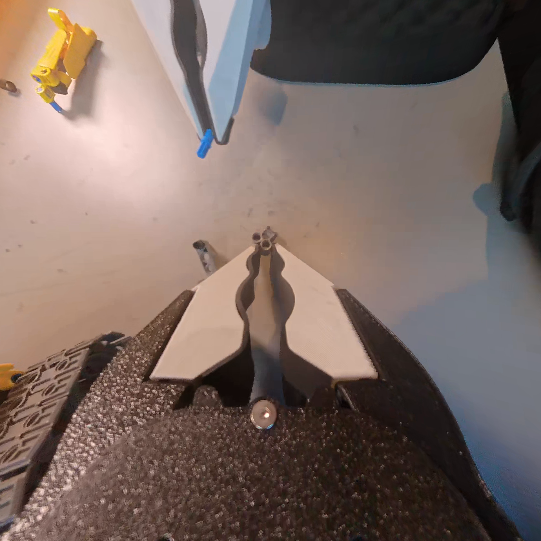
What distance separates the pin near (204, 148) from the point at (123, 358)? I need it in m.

Best guess: 0.103 metres.

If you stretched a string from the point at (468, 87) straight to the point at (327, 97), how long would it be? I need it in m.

It's about 0.097 metres.

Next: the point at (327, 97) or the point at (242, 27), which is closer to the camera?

The point at (242, 27) is nearer.

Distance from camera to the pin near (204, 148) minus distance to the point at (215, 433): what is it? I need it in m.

About 0.070 metres.

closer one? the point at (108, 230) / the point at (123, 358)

the point at (123, 358)

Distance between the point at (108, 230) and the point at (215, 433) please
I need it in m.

approx 0.172 metres

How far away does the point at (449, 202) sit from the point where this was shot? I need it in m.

0.149 metres from the camera.

